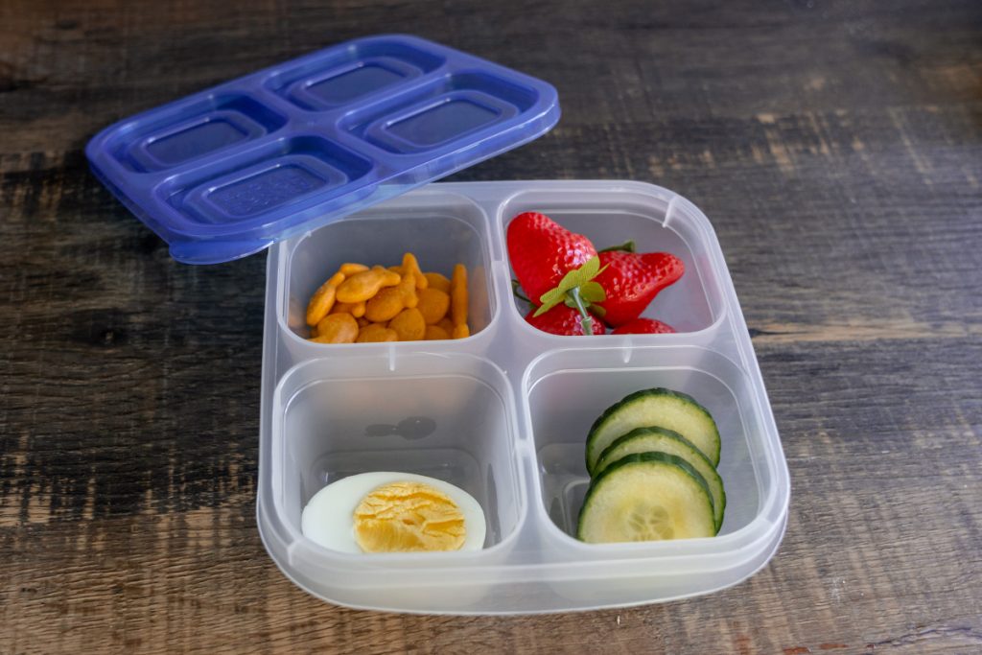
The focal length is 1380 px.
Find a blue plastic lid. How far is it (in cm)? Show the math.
Pixel: (314, 141)
Opposite edges: (113, 193), (549, 86)
Size in the image = √((549 − 113)² + (193 − 86)²) = 449 px
Actual size ≈ 16.6 cm
Depth = focal length × actual size / size in the image = 1380 × 16.6 / 449 = 51.0 cm
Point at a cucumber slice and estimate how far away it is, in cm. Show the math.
Pixel: (646, 502)
Opposite edges: (579, 509), (710, 496)
Size in the image = √((710 − 579)² + (509 − 496)²) = 132 px
Actual size ≈ 4.1 cm
Depth = focal length × actual size / size in the image = 1380 × 4.1 / 132 = 42.9 cm
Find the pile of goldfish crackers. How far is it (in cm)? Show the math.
Pixel: (389, 303)
Opposite edges: (307, 312), (465, 299)
Size in the image = √((465 − 307)² + (312 − 299)²) = 159 px
Actual size ≈ 5.7 cm
Depth = focal length × actual size / size in the image = 1380 × 5.7 / 159 = 49.5 cm
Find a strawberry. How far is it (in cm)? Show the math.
Pixel: (633, 282)
Opposite edges: (600, 306), (672, 254)
Size in the image = √((672 − 600)² + (306 − 254)²) = 89 px
Actual size ≈ 3.2 cm
Depth = focal length × actual size / size in the image = 1380 × 3.2 / 89 = 49.6 cm
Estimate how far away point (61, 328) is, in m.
0.503
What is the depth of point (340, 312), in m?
0.495
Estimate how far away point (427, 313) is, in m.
0.501
